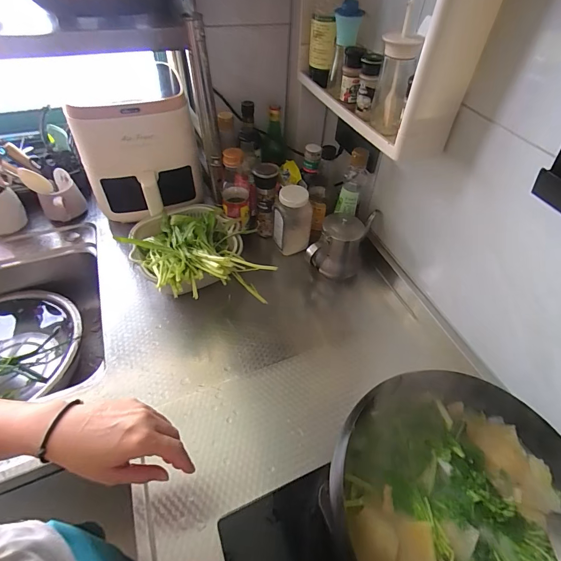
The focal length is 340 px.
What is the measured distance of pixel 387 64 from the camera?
0.505 m

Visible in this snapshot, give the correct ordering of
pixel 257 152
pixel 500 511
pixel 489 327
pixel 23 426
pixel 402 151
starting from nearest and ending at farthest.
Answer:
pixel 23 426 → pixel 500 511 → pixel 402 151 → pixel 489 327 → pixel 257 152

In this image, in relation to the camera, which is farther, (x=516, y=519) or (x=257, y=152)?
(x=257, y=152)

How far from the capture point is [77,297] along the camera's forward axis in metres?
0.857

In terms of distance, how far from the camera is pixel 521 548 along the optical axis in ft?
1.340

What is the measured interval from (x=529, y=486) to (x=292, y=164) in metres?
0.721

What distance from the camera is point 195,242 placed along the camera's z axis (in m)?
0.685

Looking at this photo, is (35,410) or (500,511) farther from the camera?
(500,511)

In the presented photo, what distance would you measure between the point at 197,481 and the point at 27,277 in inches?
23.60

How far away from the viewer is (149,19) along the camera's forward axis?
528mm

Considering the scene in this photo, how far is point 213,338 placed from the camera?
685mm

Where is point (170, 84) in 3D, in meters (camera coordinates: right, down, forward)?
(-0.267, -0.483, 0.808)

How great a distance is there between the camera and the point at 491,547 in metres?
0.412

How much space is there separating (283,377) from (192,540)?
15.83 inches

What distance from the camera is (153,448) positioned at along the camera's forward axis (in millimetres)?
367

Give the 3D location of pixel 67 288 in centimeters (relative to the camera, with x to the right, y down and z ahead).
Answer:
(-50.1, 1.2, 84.6)

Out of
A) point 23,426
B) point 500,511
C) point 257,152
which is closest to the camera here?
point 23,426

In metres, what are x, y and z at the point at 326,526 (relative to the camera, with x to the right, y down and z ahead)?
(0.065, 0.329, 0.504)

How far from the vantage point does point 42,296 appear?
810 millimetres

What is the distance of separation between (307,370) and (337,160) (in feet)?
1.632

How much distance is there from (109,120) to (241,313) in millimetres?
453

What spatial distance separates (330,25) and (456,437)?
699 mm

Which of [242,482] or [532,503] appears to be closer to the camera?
[532,503]
